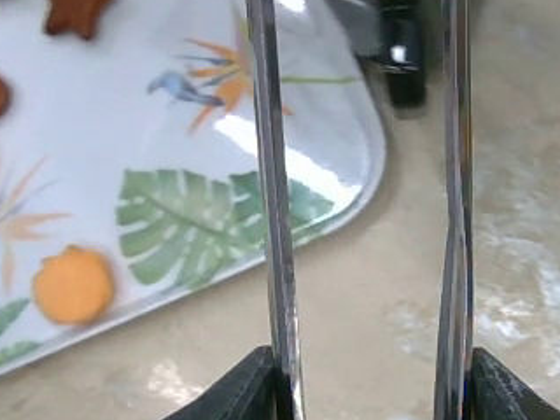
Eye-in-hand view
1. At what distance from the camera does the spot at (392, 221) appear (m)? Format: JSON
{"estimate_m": 0.358}
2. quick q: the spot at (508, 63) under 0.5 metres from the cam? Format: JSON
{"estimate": true}
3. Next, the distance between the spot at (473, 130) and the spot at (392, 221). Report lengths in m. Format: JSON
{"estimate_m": 0.064}
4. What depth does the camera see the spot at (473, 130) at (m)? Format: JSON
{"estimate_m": 0.356}
